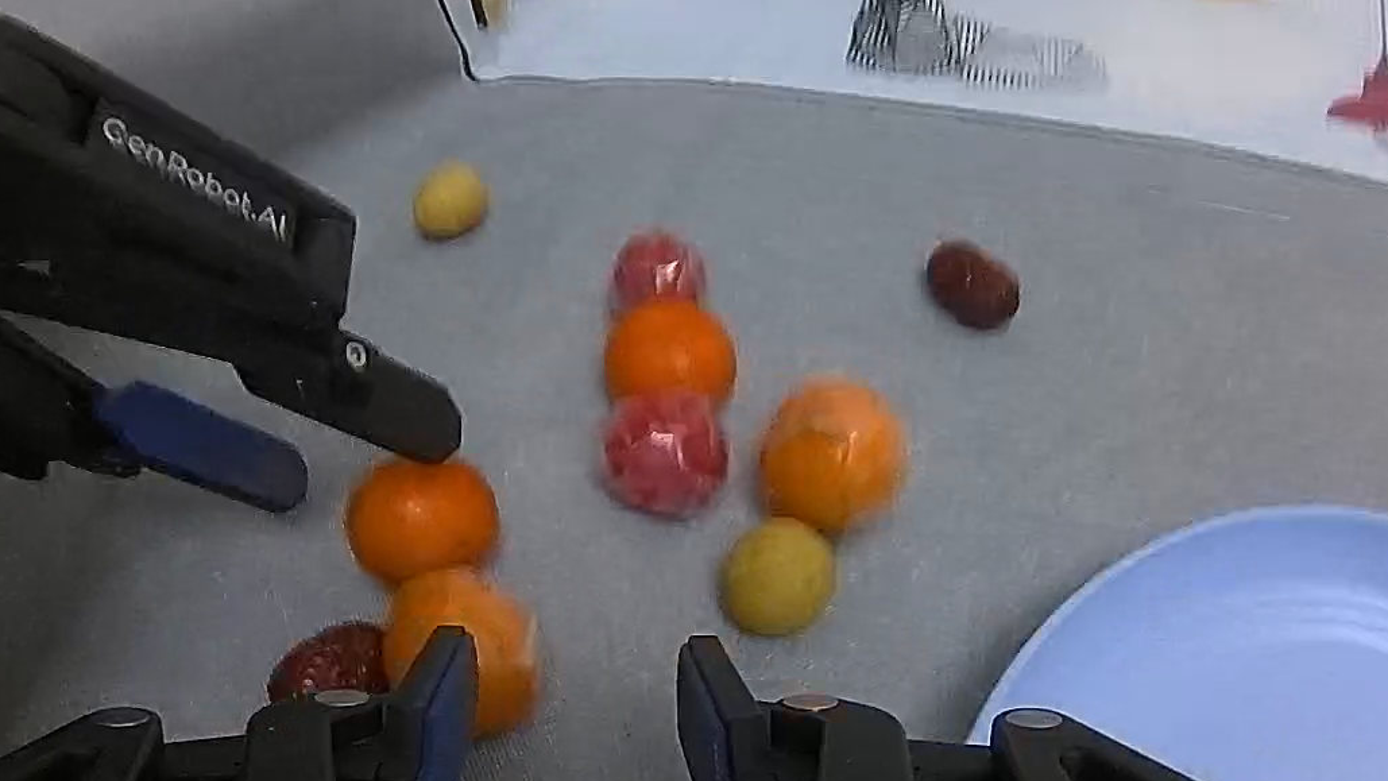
Cropping away the half of the image with the part of the light blue plate at (1379, 685), which half would be kept, left or right? Answer in JSON.
Answer: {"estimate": "left"}
To slip past the light blue plate at (1379, 685) without contact, should the gripper travel along the right or left part of the frame? Answer in JSON.
Answer: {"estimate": "left"}
